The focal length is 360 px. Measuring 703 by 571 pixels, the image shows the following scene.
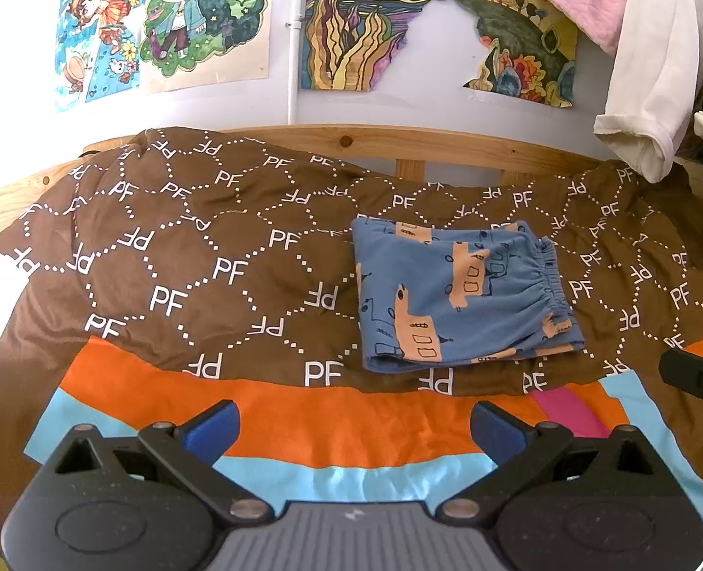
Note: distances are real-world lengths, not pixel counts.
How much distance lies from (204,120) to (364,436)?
1.965 ft

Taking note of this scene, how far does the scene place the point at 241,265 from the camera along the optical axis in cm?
34.7

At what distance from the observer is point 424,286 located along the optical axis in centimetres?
32.7

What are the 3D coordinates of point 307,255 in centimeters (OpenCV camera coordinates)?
(-4.6, -3.2, 37.9)

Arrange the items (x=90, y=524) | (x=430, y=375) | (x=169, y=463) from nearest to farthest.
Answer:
1. (x=90, y=524)
2. (x=169, y=463)
3. (x=430, y=375)

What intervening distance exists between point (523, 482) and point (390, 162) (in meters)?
0.561

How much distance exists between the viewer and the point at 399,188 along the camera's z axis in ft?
1.734

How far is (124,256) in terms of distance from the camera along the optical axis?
29.1 centimetres

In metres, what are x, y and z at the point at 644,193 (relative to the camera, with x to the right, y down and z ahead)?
(0.468, -0.161, 0.429)

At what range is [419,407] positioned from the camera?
0.276 m

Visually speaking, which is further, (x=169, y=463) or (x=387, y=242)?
(x=387, y=242)

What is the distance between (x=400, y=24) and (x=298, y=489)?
0.678 metres

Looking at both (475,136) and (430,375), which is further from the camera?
(475,136)

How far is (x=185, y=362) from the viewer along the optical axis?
280 millimetres

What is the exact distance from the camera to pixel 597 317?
32.9 centimetres

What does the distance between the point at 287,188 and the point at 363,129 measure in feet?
0.591

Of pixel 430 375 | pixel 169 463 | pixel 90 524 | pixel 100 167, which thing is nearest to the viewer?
pixel 90 524

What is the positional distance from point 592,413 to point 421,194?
38.9 cm

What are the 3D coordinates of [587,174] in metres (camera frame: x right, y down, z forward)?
(0.377, -0.188, 0.476)

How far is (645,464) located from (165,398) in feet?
0.940

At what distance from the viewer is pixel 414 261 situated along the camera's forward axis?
0.341 m

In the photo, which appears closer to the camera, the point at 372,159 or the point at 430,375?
the point at 430,375

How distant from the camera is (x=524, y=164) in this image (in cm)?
55.5
